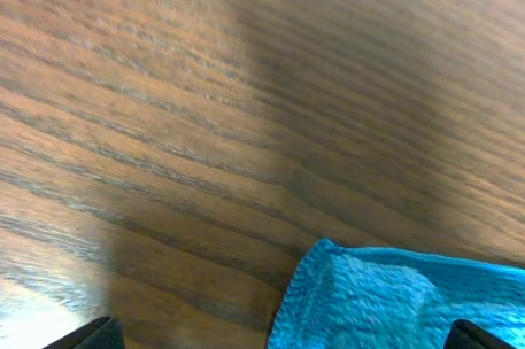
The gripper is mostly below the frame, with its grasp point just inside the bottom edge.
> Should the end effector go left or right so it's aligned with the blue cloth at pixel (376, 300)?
Right.
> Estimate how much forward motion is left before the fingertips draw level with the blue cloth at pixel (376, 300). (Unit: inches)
1.4 in.
